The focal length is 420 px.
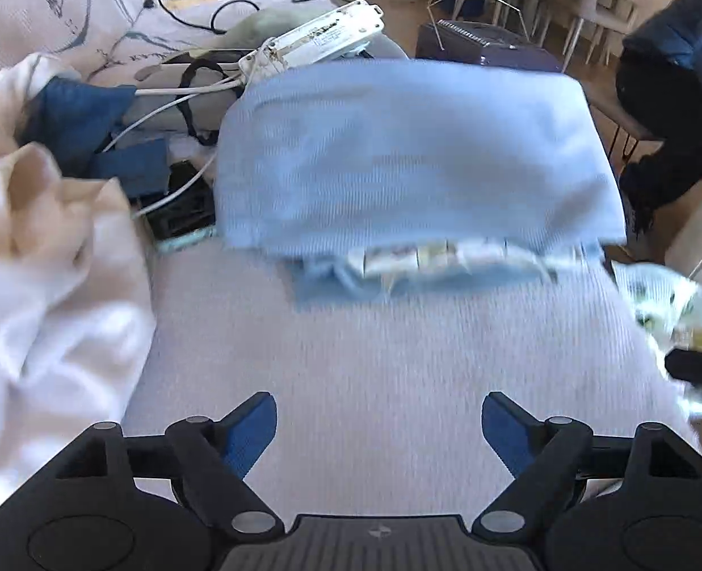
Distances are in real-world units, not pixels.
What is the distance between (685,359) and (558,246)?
0.153 m

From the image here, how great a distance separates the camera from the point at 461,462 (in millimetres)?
242

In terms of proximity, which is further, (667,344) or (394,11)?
(394,11)

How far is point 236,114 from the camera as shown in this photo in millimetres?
295

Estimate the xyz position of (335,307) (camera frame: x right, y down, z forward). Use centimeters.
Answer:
(-1.1, 1.5, 29.8)

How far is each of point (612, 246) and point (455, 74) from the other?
904mm

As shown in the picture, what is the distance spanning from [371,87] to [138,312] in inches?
9.22

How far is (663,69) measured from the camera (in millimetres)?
714

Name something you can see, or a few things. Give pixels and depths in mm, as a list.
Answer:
- blue garment (412, 157): 294 mm
- power strip (316, 38): 415 mm
- dark blue cloth (78, 112): 345 mm
- sofa (390, 362): 277 mm
- crumpled white cloth (21, 236): 187 mm

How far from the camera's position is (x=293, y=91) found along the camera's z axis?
29.4 cm

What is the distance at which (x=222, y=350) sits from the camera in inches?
10.92

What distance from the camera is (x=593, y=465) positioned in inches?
3.02

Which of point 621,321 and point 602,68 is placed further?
point 602,68

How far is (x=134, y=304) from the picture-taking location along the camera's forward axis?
250 mm

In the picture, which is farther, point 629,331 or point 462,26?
point 462,26

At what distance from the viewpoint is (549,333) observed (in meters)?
0.294

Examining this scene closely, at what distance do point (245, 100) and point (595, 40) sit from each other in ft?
9.583

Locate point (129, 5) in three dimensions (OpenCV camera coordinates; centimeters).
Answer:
(-59.4, -73.4, 82.2)
